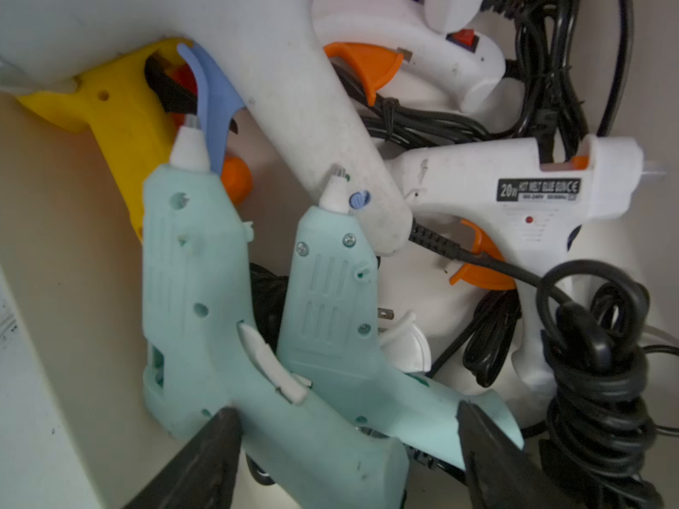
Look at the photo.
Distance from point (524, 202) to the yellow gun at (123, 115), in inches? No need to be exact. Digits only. 7
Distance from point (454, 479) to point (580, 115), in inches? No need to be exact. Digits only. 7
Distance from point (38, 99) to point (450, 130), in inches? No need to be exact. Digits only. 7
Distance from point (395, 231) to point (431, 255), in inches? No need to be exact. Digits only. 2
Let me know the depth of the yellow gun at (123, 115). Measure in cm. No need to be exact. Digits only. 12
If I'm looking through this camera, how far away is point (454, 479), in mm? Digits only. 162
